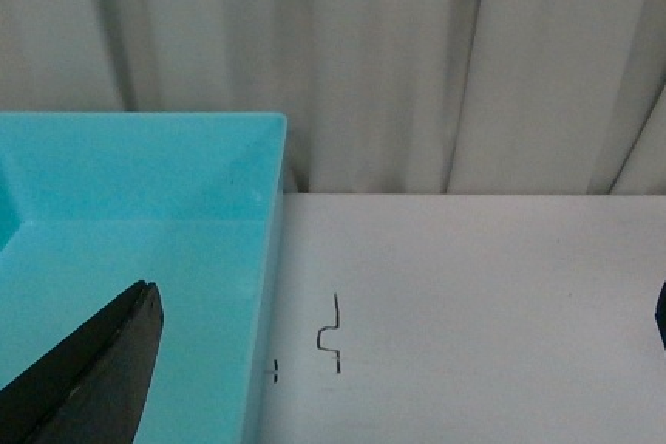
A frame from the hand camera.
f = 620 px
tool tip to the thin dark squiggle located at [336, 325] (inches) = 13.4
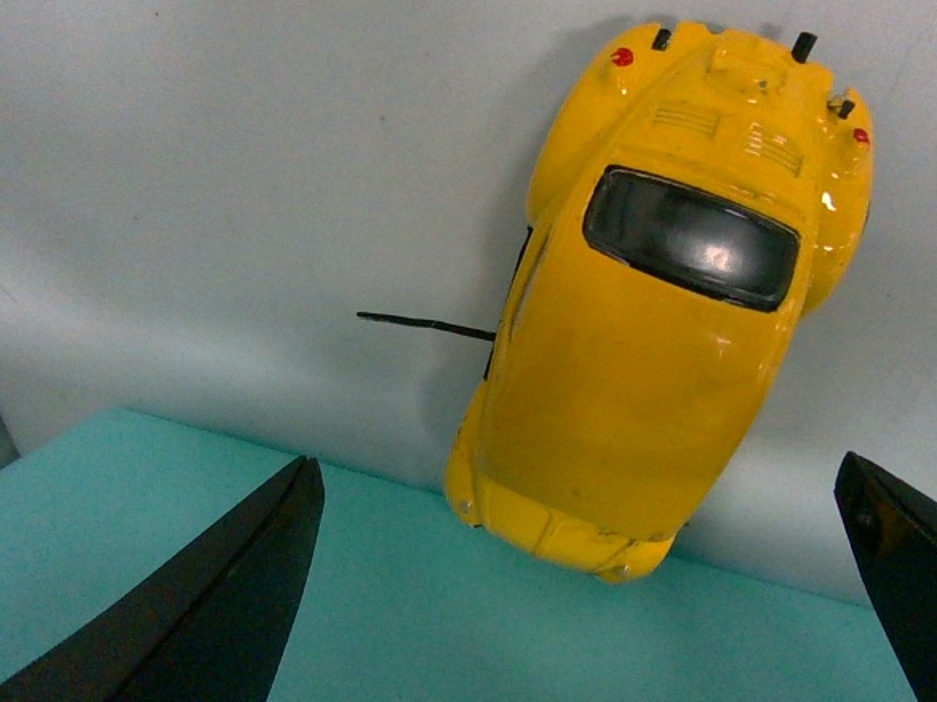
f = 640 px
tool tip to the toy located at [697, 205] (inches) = 1.8
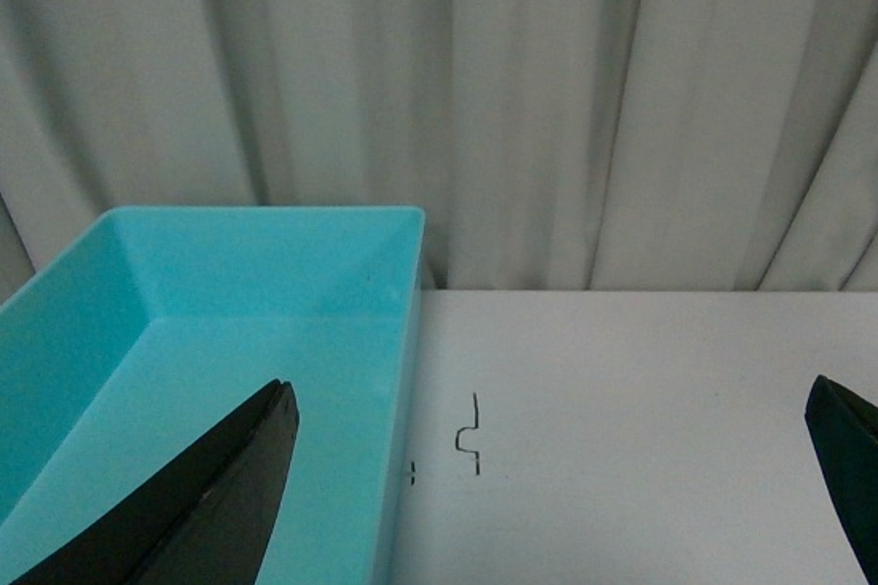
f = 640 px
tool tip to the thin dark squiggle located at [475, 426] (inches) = 13.5
